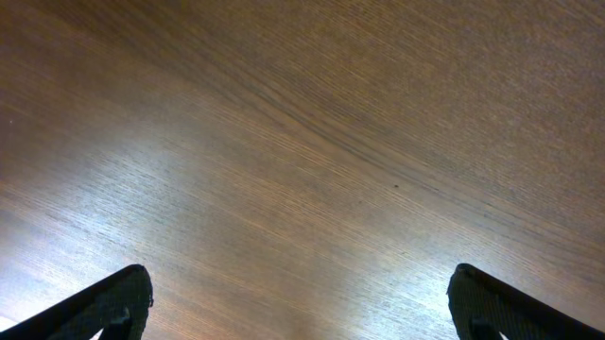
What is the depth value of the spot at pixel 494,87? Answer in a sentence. It's 0.241 meters away.
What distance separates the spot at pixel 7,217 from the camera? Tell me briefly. Roughly 0.331 meters.
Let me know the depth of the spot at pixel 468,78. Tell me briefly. About 0.241 meters.
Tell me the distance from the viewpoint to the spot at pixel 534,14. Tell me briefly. 0.222 meters or so.
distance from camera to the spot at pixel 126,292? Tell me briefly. Approximately 0.082 meters.
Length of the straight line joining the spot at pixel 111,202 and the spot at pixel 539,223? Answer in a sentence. It comes to 0.412 meters.
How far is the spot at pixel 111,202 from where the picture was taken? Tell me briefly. 0.311 meters from the camera.
